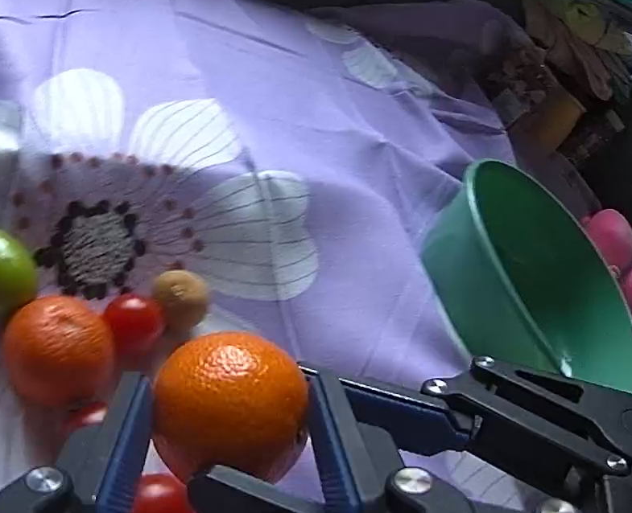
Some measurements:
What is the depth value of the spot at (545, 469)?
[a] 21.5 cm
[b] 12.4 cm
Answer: b
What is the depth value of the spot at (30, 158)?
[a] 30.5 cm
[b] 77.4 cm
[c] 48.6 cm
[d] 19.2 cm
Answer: d
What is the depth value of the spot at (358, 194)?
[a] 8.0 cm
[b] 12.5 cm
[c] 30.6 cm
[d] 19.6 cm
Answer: c
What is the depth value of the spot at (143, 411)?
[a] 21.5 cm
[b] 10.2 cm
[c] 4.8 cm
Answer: b
